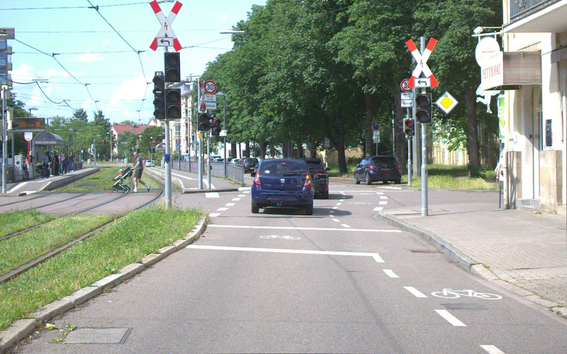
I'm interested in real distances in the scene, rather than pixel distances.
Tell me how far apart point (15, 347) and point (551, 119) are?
20190 mm

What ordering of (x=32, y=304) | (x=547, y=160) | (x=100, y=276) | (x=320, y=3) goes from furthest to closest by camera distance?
(x=320, y=3) > (x=547, y=160) > (x=100, y=276) > (x=32, y=304)

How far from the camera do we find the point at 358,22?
2160 inches

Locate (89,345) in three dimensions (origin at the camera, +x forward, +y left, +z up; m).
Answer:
(8.01, 1.52, -1.35)

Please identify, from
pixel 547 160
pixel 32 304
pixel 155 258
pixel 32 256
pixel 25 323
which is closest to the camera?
pixel 25 323

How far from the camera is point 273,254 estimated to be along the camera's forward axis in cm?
1566

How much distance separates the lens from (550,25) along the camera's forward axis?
21.5 metres

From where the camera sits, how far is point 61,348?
778 centimetres

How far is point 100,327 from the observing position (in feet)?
29.1

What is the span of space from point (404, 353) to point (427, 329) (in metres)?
1.39

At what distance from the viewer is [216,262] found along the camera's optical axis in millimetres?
14270

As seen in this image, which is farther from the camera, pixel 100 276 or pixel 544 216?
pixel 544 216

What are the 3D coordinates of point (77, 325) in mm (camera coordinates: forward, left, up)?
(8813, 1775, -1314)

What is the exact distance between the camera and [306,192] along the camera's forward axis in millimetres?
27032

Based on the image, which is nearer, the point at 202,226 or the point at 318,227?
the point at 202,226

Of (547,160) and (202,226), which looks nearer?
(202,226)

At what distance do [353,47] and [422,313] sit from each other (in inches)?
1428

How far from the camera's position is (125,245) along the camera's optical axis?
15.6m

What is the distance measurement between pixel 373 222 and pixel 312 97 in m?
42.3

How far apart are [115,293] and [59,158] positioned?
65.2m

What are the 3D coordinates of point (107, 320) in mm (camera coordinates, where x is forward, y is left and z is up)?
(9164, 1573, -1323)

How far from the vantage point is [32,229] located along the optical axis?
19805mm

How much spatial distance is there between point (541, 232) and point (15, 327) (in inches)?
501
